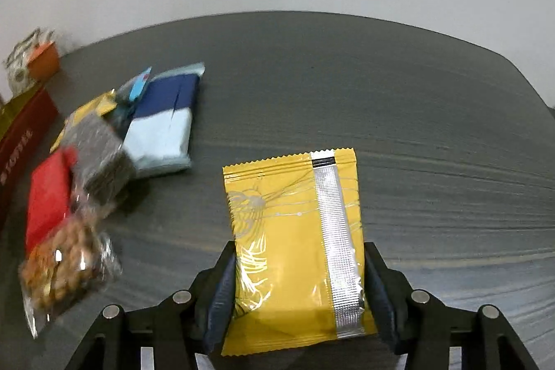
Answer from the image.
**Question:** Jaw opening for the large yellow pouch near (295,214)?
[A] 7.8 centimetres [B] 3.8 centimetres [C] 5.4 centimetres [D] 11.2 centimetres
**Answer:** [C] 5.4 centimetres

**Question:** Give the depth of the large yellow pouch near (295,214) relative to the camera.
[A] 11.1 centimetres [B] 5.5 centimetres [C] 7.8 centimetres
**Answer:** [A] 11.1 centimetres

